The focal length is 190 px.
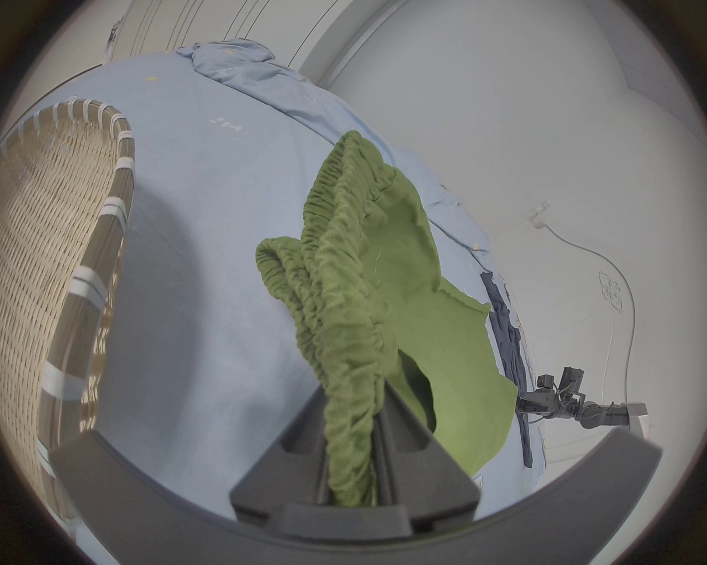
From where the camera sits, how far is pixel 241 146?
196mm

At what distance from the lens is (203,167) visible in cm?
14.9

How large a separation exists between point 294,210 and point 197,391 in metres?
0.190

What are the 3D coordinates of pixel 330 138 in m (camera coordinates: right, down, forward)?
(-0.053, -0.333, 0.374)

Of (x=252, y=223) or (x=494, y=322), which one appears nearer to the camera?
(x=252, y=223)

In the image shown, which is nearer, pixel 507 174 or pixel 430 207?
pixel 430 207

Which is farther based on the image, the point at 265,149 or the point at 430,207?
the point at 430,207

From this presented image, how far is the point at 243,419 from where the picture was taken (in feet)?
0.297

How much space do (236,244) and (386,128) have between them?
1.486 meters

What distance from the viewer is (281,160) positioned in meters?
0.232

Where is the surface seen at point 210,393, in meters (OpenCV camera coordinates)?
(-0.085, 0.066, 0.086)

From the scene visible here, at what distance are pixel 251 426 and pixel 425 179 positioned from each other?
0.709m

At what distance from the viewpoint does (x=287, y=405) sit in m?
0.111

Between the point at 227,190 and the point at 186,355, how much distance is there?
156 mm

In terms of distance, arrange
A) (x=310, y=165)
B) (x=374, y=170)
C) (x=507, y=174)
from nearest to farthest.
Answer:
(x=374, y=170) < (x=310, y=165) < (x=507, y=174)

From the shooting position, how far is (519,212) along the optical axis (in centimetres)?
104.7

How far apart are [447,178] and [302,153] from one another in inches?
59.64

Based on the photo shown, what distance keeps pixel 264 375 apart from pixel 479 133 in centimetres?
176.7

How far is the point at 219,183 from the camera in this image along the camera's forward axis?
154 millimetres

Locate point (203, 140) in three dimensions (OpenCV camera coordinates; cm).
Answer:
(-18.5, -17.5, 16.1)

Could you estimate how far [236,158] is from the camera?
0.597 feet

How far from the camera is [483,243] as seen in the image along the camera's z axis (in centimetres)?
70.6

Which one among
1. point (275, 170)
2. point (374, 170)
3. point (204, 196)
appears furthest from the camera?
point (275, 170)
